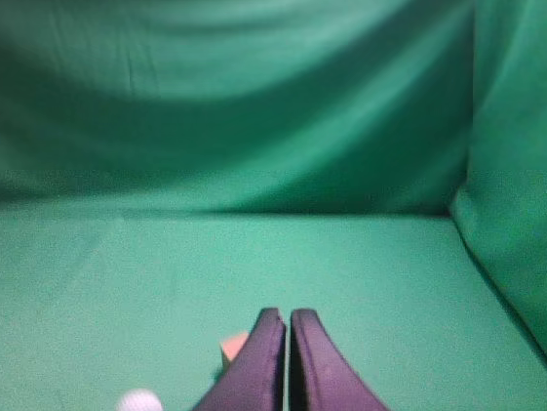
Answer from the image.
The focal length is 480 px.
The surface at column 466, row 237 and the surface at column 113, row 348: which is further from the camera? The surface at column 466, row 237.
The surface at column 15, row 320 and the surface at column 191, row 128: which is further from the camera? The surface at column 191, row 128.
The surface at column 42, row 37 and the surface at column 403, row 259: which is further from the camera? The surface at column 403, row 259.
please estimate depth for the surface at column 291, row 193 ~587 millimetres.
